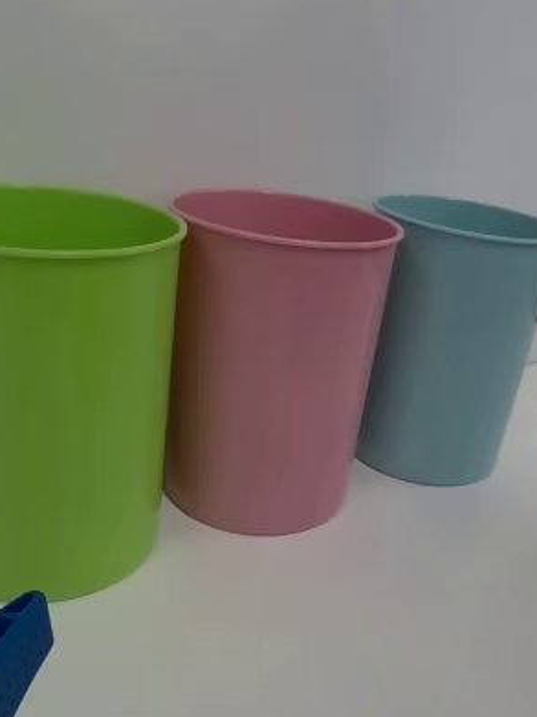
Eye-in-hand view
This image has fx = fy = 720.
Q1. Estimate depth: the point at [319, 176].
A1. I'd say 0.632 m.

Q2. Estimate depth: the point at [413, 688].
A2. I'd say 0.404 m.

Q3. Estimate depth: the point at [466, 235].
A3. I'd say 0.538 m.

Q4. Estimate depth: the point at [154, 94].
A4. I'd say 0.530 m.

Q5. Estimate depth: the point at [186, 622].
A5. I'd say 0.443 m.

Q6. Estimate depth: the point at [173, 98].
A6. I'd say 0.538 m.

